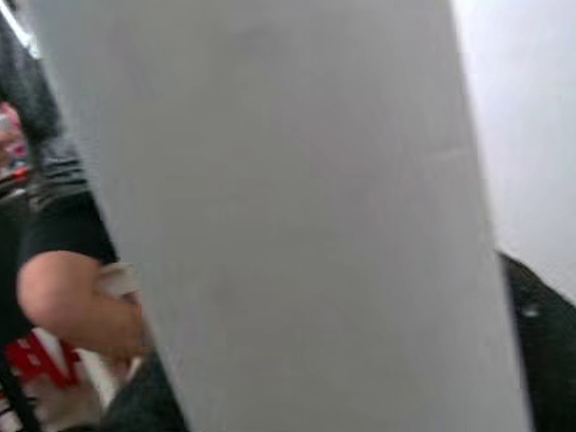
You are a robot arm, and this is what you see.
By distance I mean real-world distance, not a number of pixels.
Now find how far point (415, 171) is from point (236, 156). Reply in plain English. The straight-line distance between point (236, 156) and point (415, 171) is 18 millimeters.
Give me the range from the camera to point (308, 68). Reply in plain English. Point (308, 68) has a depth from the camera of 49 millimeters.
Can you tell how far point (437, 179) is from the camera? Reply in plain English. The depth at point (437, 179) is 53 millimeters.
Looking at this photo, what's the depth of point (354, 286)? Reply in plain English. The z-distance from the camera to point (354, 286) is 52 millimeters.
